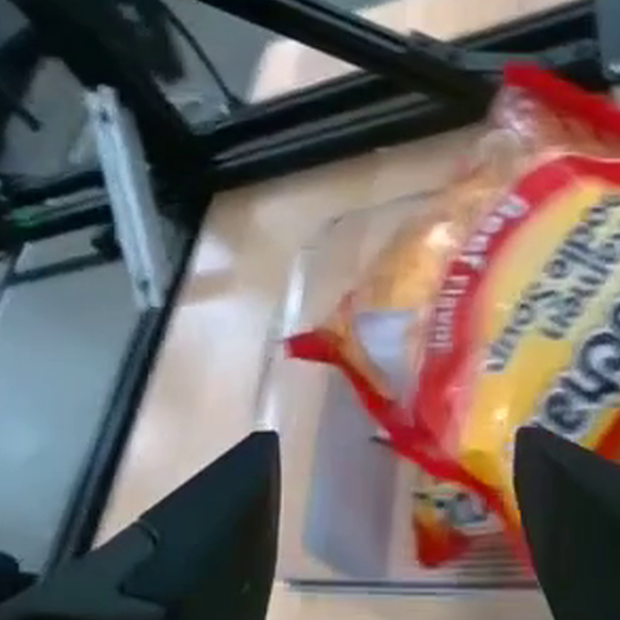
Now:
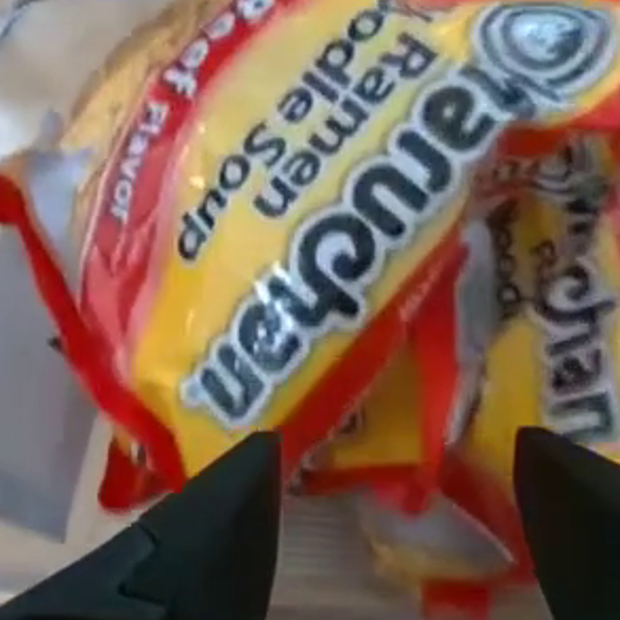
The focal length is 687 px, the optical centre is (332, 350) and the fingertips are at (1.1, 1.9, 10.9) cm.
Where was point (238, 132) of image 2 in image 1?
[521, 289]
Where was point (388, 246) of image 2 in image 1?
out of view
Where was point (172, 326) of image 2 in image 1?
[487, 415]
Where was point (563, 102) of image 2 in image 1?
out of view
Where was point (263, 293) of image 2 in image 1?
[557, 386]
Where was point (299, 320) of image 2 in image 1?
[584, 400]
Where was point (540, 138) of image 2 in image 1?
out of view
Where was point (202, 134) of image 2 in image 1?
[494, 292]
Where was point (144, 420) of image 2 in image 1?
[468, 480]
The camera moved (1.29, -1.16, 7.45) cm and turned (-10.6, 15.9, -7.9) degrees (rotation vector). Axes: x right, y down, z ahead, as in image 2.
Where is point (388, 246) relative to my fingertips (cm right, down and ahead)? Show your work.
In image 1: out of view, so can't triangulate
Estimated depth ≈ 11.1 cm
Right of the camera = (x - centre x) * depth / focal length = (388 - 332) * 11.1 / 687 = 0.9 cm
Down from the camera = (y - centre y) * depth / focal length = (246 - 350) * 11.1 / 687 = -1.7 cm
From the fingertips = (right, down, depth) - fingertips = (0.9, -1.7, 11.1) - (1.1, 1.9, 10.9) = (-0.2, -3.6, 0.2) cm
If I closed now, would that point be between the fingertips? no
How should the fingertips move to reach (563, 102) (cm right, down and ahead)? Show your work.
In image 1: out of view, so can't triangulate
Estimated depth ≈ 11.6 cm
Right of the camera = (x - centre x) * depth / focal length = (563 - 332) * 11.6 / 687 = 3.9 cm
Down from the camera = (y - centre y) * depth / focal length = (102 - 350) * 11.6 / 687 = -4.2 cm
From the fingertips = (right, down, depth) - fingertips = (3.9, -4.2, 11.6) - (1.1, 1.9, 10.9) = (2.8, -6.1, 0.7) cm
If I closed now, would that point be between the fingertips? no
